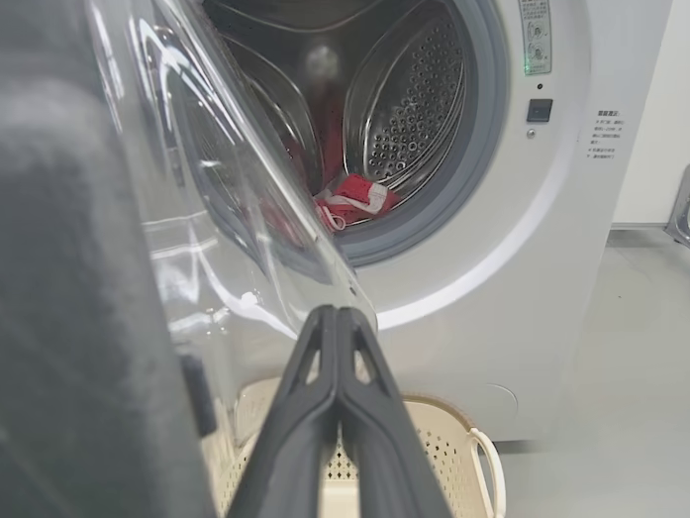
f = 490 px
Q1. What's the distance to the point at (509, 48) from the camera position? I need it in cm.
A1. Maybe 42.9 cm.

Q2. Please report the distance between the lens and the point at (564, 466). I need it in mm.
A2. About 694 mm.

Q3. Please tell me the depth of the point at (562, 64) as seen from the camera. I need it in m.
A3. Roughly 0.434 m.

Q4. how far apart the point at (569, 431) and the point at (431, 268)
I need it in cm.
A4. Around 42.2 cm.

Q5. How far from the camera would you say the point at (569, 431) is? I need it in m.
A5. 0.753 m or so.

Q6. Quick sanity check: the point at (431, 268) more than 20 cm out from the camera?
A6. Yes

